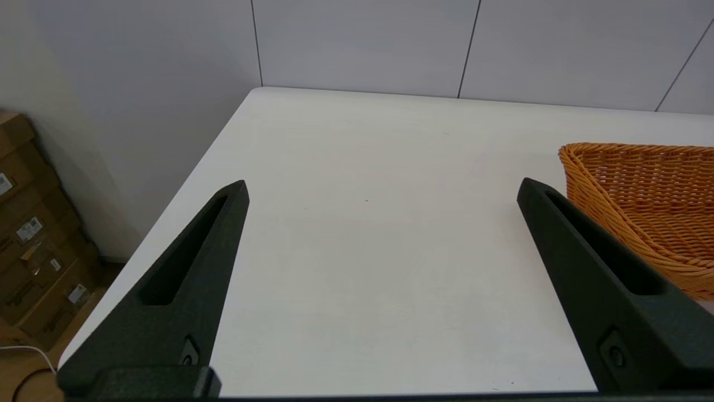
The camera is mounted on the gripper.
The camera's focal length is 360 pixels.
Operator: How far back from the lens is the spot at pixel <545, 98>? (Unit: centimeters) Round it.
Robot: Depth: 72 cm.
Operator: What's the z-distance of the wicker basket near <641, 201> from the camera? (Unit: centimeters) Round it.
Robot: The camera is 46 cm from the wicker basket near <641, 201>.
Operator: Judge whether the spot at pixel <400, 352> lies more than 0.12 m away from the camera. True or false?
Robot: True.
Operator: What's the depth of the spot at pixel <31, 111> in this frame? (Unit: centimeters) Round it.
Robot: Approximately 79 cm.
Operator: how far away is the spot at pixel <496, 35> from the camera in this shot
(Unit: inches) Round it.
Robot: Roughly 25 in.
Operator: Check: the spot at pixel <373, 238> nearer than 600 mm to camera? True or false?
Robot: True.
